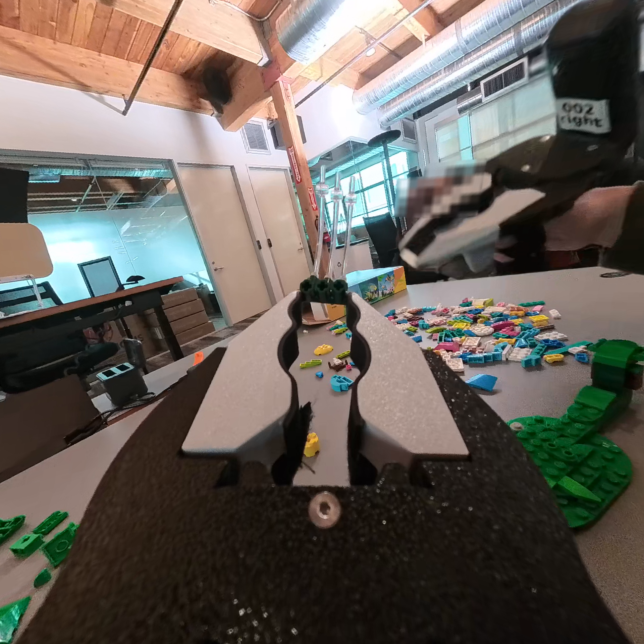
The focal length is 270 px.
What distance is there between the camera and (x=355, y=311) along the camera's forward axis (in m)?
0.116

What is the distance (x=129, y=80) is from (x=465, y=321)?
15.572ft

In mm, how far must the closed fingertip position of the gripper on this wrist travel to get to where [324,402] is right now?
176

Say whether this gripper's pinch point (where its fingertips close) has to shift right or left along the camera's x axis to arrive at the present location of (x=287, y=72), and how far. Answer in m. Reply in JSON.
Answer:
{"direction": "left", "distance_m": 0.408}

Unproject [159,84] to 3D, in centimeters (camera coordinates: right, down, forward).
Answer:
(-207.8, -303.6, 344.7)

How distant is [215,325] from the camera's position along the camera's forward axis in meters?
4.255

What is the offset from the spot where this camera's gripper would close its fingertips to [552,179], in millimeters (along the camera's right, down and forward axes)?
(177, -94, 55)

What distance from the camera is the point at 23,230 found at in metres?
1.166

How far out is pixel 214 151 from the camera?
4095mm

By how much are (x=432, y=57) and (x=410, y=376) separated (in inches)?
210.79

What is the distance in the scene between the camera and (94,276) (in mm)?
2043

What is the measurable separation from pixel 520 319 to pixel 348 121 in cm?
526.2

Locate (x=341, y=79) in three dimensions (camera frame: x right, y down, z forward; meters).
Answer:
(0.310, -3.830, 4.270)

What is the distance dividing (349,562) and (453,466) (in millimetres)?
31

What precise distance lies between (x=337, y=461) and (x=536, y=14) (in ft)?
19.156

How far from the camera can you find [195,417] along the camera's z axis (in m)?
0.070

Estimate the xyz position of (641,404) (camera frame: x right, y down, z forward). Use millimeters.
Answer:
(227, 59, 192)

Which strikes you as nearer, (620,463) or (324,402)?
(620,463)

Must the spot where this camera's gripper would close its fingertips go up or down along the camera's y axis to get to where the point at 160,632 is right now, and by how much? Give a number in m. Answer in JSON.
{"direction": "down", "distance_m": 0.058}

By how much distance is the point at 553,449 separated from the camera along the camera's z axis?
16.0cm

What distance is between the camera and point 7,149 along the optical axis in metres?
2.580

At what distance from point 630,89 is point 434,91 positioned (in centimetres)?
579.7

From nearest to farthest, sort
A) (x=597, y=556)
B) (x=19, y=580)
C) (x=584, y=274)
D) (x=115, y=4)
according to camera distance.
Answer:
1. (x=597, y=556)
2. (x=19, y=580)
3. (x=584, y=274)
4. (x=115, y=4)

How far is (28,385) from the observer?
1.605 m

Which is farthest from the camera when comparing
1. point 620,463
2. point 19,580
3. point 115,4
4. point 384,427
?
point 115,4

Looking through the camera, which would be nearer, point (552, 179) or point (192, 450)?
point (192, 450)
